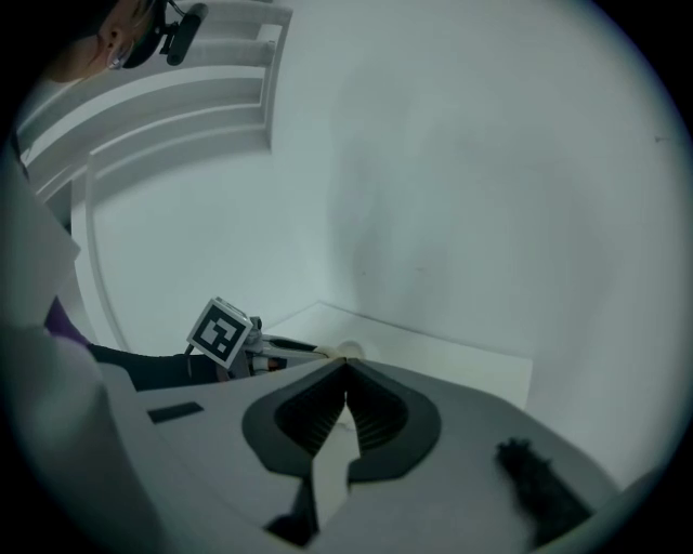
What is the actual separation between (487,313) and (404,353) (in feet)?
0.59

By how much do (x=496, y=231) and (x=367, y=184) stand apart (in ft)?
0.86

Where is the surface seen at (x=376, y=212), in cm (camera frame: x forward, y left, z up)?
(34.1, -6.3, 13.9)

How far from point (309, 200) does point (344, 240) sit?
22.3 centimetres

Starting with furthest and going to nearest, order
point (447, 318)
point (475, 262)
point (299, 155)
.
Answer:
point (299, 155) > point (447, 318) > point (475, 262)

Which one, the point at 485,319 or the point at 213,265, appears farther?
the point at 213,265

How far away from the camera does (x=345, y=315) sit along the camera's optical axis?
552 millimetres

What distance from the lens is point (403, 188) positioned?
0.27m

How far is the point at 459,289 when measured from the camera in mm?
253

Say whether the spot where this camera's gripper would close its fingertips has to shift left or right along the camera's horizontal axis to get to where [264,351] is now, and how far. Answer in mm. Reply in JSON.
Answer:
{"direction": "left", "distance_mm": 106}

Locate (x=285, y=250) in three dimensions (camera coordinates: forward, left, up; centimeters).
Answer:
(73.6, 29.2, 12.0)

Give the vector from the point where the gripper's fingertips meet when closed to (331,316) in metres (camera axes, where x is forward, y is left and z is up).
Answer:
(0.466, 0.048, -0.092)

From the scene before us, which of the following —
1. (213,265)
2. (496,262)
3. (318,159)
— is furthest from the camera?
(213,265)

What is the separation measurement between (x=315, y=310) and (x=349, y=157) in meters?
0.55

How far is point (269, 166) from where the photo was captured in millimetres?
685

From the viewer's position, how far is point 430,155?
208 millimetres

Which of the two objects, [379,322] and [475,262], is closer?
[475,262]

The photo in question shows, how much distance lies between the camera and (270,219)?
2.282 ft

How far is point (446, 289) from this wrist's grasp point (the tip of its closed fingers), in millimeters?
254

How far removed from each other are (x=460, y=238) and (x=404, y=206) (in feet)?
0.39

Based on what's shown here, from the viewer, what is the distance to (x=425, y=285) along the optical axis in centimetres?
30.8

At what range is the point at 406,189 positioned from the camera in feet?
0.87

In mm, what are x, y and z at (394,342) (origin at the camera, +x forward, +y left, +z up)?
(357, -110, -155)

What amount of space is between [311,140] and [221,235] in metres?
0.51

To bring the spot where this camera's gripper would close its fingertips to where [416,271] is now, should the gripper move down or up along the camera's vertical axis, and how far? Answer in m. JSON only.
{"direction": "up", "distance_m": 0.063}

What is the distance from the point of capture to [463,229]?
216mm

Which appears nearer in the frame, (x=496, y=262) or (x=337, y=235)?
(x=496, y=262)
